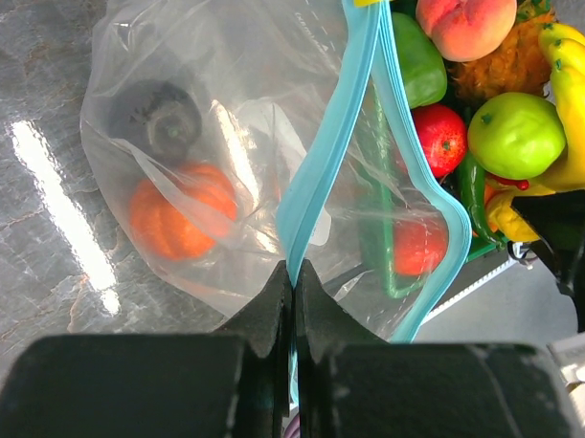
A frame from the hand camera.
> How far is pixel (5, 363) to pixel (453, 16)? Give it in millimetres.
Around 462 mm.
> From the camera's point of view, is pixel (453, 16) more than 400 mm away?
No.
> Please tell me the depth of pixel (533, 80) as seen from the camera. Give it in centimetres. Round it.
Around 36 cm.
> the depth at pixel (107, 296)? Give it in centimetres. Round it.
Around 33 cm.
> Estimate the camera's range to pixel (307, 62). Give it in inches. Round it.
Around 13 in.
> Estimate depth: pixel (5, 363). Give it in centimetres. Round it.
Around 30 cm.
